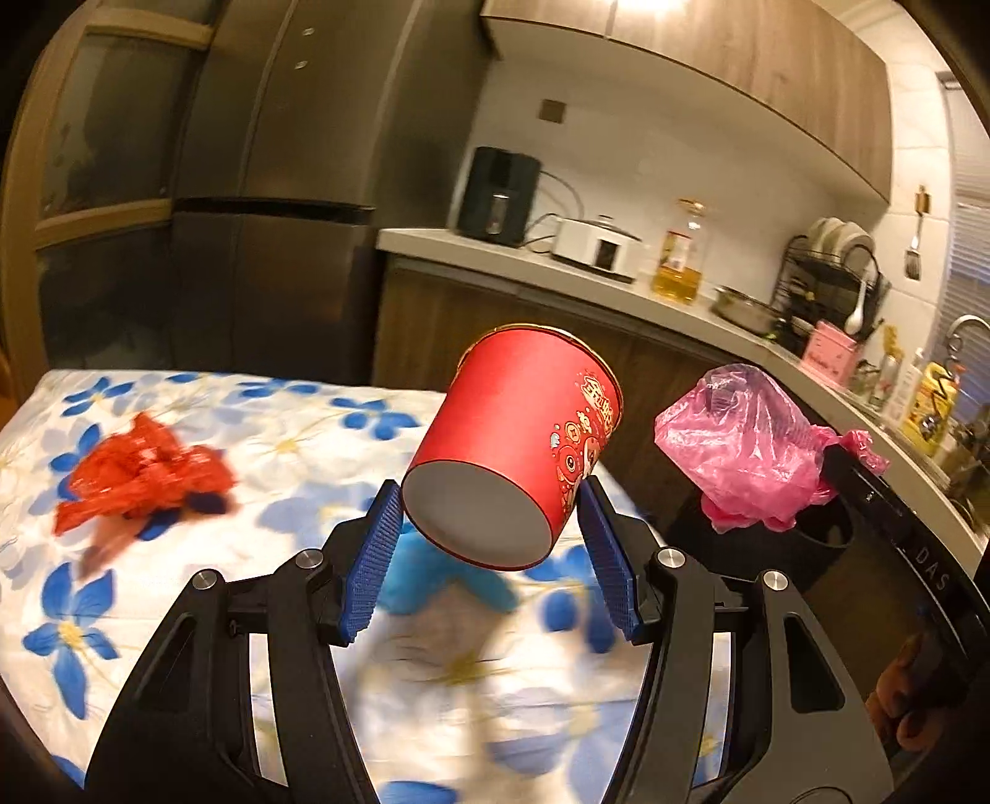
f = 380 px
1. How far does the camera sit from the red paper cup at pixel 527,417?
4 in, roughly.
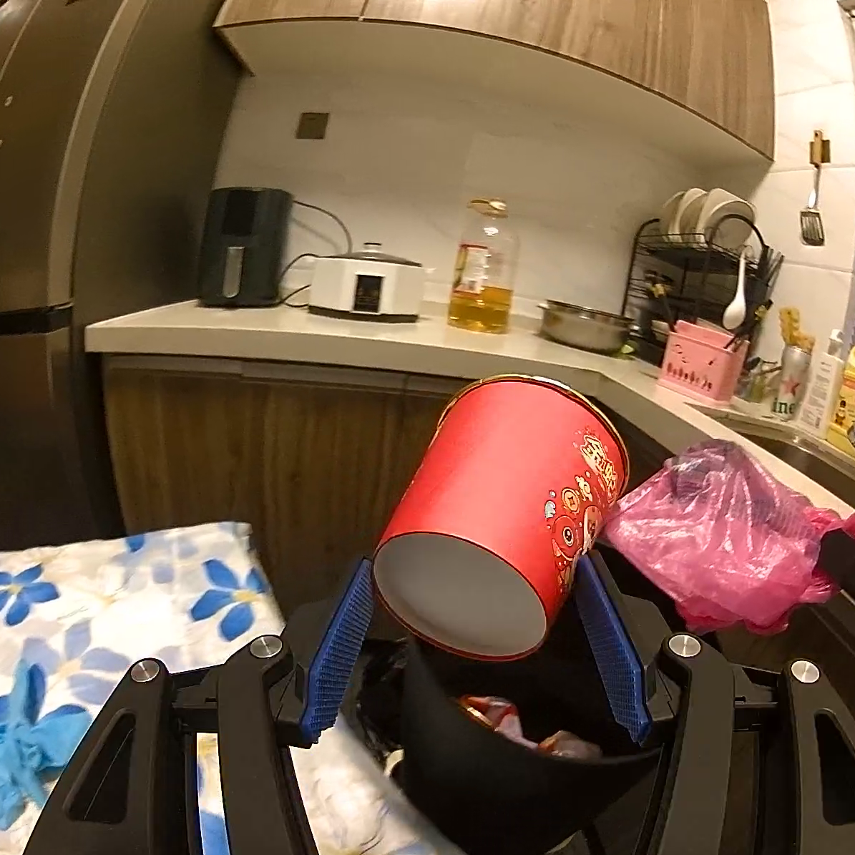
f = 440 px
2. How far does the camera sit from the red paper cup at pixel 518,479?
5 in, roughly.
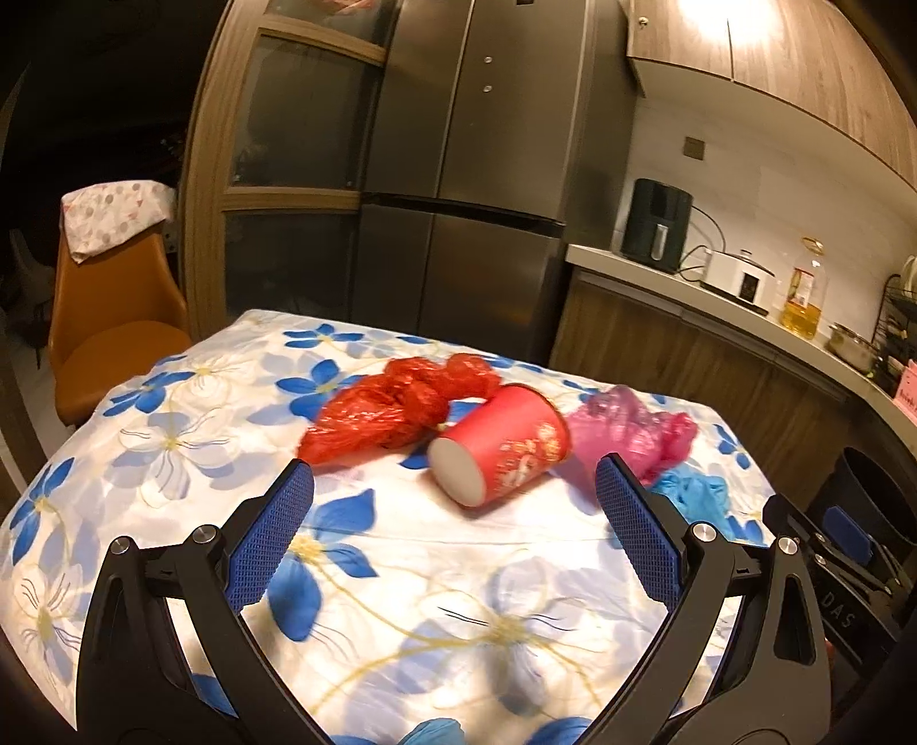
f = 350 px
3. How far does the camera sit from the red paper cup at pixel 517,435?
9 in, roughly.
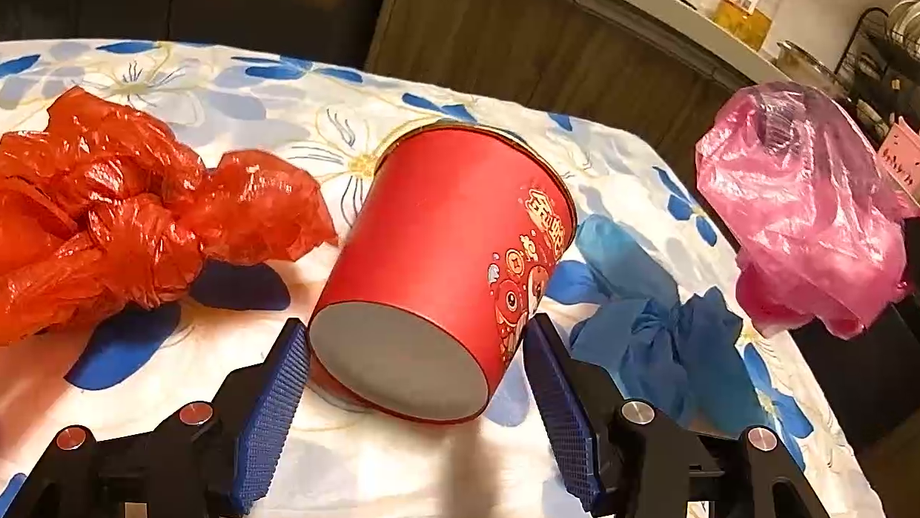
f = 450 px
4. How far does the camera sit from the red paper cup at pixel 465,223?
5 in, roughly.
